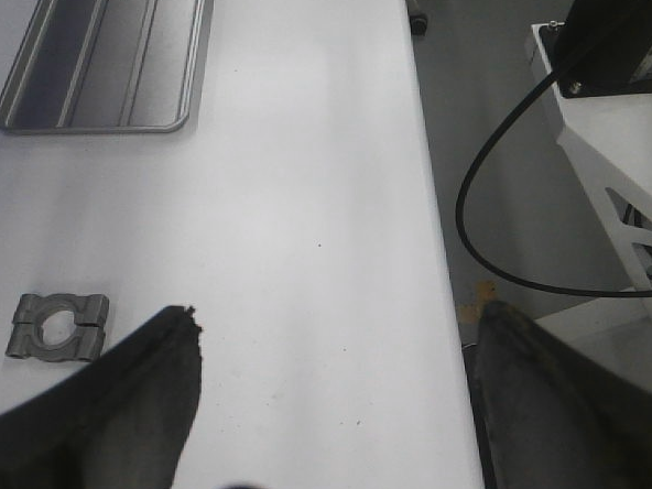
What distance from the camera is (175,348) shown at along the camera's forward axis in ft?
0.335

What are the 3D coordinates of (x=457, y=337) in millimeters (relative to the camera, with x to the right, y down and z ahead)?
(81, 57, 337)

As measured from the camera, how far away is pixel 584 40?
15.48 inches

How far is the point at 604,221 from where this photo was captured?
1.549 ft

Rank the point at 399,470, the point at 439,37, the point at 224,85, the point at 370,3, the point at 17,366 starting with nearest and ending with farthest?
1. the point at 399,470
2. the point at 17,366
3. the point at 224,85
4. the point at 370,3
5. the point at 439,37

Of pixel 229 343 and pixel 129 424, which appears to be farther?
pixel 229 343

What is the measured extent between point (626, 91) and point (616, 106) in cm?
1.4

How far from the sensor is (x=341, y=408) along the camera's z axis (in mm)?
317

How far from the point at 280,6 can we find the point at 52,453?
1.573 ft

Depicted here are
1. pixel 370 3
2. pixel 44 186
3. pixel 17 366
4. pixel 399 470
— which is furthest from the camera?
pixel 370 3

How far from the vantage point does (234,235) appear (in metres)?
0.371

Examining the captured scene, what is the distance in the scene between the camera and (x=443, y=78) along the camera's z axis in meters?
1.477

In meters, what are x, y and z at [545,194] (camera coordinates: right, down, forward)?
(0.525, -0.120, 1.286)

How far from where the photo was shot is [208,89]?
1.422 feet

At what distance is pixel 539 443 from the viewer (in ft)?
0.285

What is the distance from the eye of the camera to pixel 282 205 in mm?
382

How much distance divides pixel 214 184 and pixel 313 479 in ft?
0.677

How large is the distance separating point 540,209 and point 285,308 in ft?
3.505

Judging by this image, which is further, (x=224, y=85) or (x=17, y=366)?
(x=224, y=85)

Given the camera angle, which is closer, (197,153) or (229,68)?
(197,153)

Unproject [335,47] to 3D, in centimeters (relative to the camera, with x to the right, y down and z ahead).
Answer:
(0.8, -16.8, 45.5)

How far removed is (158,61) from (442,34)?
4.258ft

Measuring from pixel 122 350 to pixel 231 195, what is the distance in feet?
0.981
